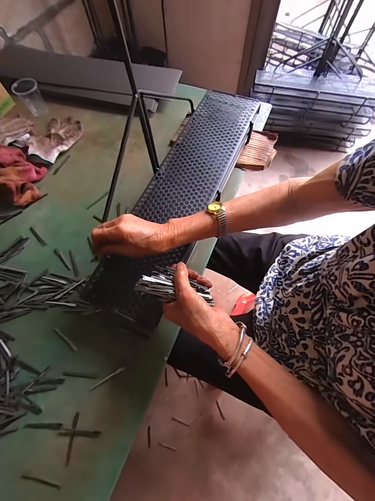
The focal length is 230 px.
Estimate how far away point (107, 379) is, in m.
0.396
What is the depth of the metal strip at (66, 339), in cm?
42.7
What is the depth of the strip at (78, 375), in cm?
40.2
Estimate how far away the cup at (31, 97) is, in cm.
64.9
